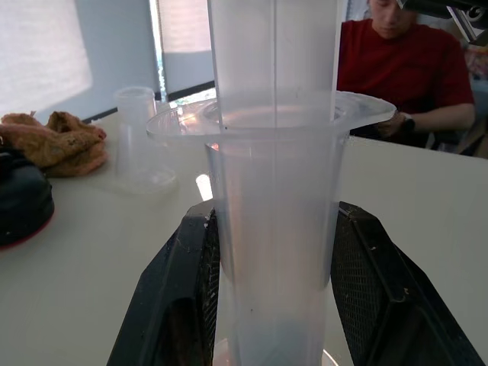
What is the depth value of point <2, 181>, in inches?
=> 11.8 inches.
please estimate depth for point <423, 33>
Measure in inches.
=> 38.1 inches.
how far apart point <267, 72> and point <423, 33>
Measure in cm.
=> 116.9 centimetres.
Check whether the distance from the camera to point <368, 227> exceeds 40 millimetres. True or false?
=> True.
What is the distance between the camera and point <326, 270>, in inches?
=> 3.5 inches.
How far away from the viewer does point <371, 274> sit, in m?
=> 0.063 metres.
